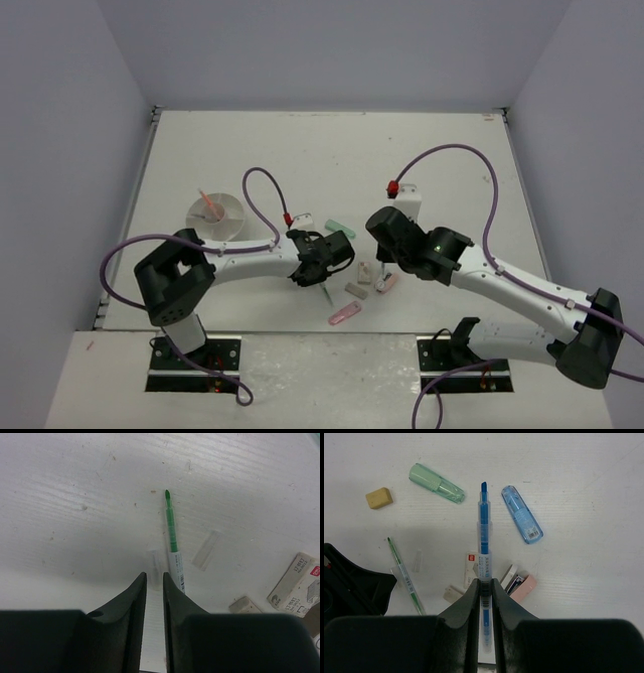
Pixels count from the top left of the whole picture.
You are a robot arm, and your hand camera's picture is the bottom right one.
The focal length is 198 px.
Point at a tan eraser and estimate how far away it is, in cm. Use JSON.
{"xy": [378, 497], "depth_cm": 28.7}
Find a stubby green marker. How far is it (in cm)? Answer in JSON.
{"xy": [435, 483], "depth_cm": 27.4}
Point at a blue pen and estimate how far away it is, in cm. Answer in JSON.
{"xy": [484, 533], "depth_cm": 12.5}
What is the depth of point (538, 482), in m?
0.27
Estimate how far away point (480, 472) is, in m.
0.28
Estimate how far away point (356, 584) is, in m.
0.20
